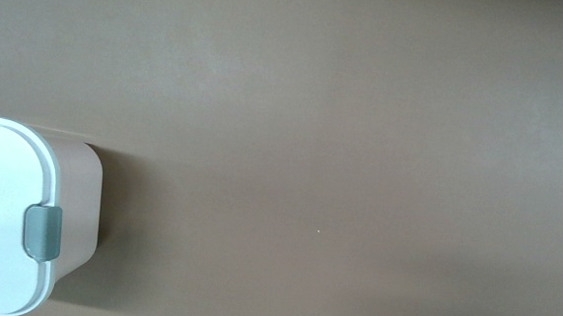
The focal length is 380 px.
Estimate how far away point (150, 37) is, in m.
0.541
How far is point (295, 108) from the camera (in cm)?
55.1
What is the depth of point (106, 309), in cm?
61.9
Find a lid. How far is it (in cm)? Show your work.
Location: (30, 166)
Edge pixels: (31, 130), (31, 309)
Apparent size = 309 − 130 = 179 px
Real size ≈ 21.6 cm
Depth = focal length × real size ÷ apparent size = 380 × 21.6 ÷ 179 = 45.9 cm
